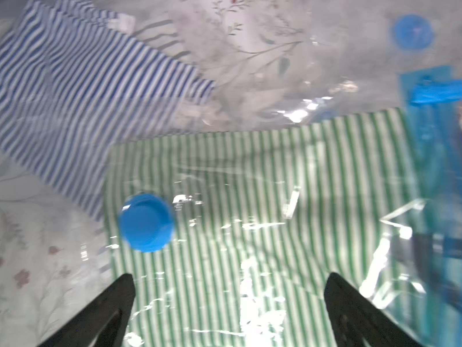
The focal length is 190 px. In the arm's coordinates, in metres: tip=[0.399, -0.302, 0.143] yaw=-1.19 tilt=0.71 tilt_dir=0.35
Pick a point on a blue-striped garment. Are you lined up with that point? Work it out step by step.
Blue-striped garment: pixel (71, 89)
Spot straight below the gripper: (225, 254)
Offset right in the picture ≈ -0.198 m
Offset up in the picture ≈ 0.184 m
Picture right, in the arm's axes = (cos(yaw), sin(yaw)) = (cos(-1.19), sin(-1.19)) = (0.372, -0.928)
Picture up, in the arm's axes = (-sin(yaw), cos(yaw)) = (0.928, 0.372)
Move = offset right · picture right + offset up · picture up = -0.198 · (0.372, -0.928) + 0.184 · (0.928, 0.372) = (0.097, 0.252) m
Goal = tip + move = (0.399, -0.302) + (0.097, 0.252) = (0.496, -0.050) m
Distance to move = √(0.097² + 0.252²) = 0.270 m
Lined up (within 0.02 m)? 0.270 ≥ 0.02, so no
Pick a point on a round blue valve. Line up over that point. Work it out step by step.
Round blue valve: pixel (414, 35)
Spot straight below the gripper: (225, 254)
Offset right in the picture ≈ 0.270 m
Offset up in the picture ≈ 0.271 m
Picture right, in the arm's axes = (cos(yaw), sin(yaw)) = (cos(-1.19), sin(-1.19)) = (0.372, -0.928)
Picture up, in the arm's axes = (-sin(yaw), cos(yaw)) = (0.928, 0.372)
Move = offset right · picture right + offset up · picture up = 0.270 · (0.372, -0.928) + 0.271 · (0.928, 0.372) = (0.352, -0.150) m
Goal = tip + move = (0.399, -0.302) + (0.352, -0.150) = (0.751, -0.452) m
Distance to move = √(0.352² + (-0.150)²) = 0.383 m
Lined up before the move (within 0.02 m)? 0.383 ≥ 0.02, so no
